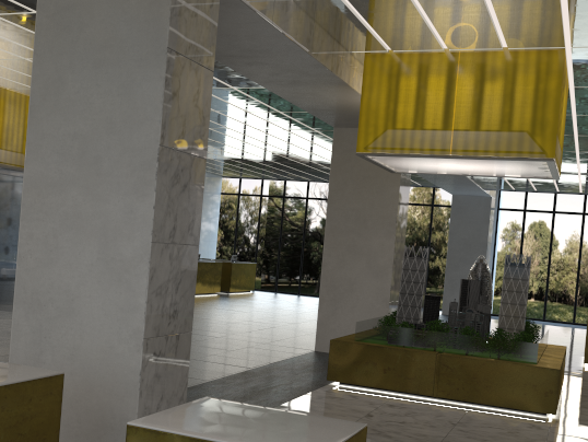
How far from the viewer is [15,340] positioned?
9927 mm

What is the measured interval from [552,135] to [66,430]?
9843 millimetres

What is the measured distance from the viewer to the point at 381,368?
56.3ft

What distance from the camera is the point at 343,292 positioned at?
2308cm

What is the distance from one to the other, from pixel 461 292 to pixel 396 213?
10.0 ft

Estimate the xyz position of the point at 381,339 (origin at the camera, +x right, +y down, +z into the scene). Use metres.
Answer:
(1.49, 2.13, 17.54)

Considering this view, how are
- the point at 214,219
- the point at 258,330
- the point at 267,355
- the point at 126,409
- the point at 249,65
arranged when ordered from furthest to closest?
the point at 214,219
the point at 258,330
the point at 267,355
the point at 249,65
the point at 126,409

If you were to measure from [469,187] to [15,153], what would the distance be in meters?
21.3

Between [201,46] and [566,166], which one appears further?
[566,166]

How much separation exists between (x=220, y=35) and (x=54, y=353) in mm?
5791

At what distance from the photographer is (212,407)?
719cm

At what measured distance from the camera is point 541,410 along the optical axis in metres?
16.5

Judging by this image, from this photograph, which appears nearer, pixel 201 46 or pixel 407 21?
pixel 201 46

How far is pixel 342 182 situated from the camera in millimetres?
23223

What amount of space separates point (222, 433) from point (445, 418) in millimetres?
9629

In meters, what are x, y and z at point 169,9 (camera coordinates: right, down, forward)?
(-1.25, -2.17, 9.62)

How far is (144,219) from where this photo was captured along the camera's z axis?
9.58 metres

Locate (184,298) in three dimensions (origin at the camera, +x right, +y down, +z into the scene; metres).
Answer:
(-1.22, 0.87, 10.53)

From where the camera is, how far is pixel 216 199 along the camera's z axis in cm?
5042

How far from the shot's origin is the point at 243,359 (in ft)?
65.3

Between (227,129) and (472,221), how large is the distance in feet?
59.9

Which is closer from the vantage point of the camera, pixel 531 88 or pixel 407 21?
pixel 407 21

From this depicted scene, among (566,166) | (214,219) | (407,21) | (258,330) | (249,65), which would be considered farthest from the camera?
(214,219)
